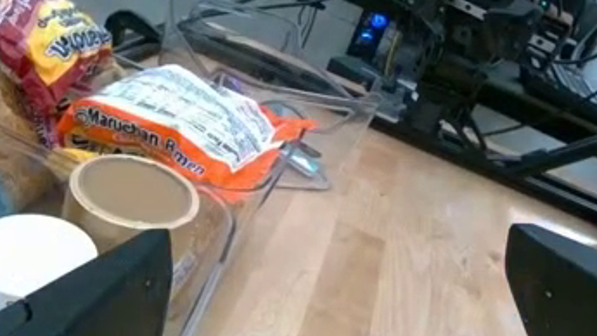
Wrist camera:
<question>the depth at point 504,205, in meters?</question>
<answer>0.699 m.</answer>
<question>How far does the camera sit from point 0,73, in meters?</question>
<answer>0.351 m or so.</answer>
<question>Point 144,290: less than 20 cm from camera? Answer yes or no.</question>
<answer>Yes</answer>
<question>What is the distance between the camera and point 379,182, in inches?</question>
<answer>Around 24.5 in.</answer>
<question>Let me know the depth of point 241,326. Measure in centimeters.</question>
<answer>That's 36.0 cm.</answer>
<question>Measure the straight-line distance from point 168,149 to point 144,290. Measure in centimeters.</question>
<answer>roughly 24.4 cm</answer>
